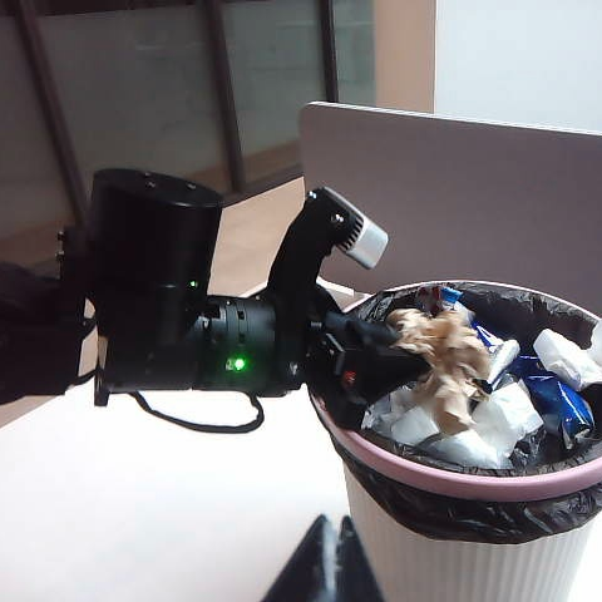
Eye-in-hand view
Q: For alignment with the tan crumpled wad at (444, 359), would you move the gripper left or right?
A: right
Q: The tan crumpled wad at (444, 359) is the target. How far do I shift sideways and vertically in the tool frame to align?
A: right 4.8 cm, down 17.2 cm
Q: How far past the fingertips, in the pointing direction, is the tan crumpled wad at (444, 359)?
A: 26.9 cm
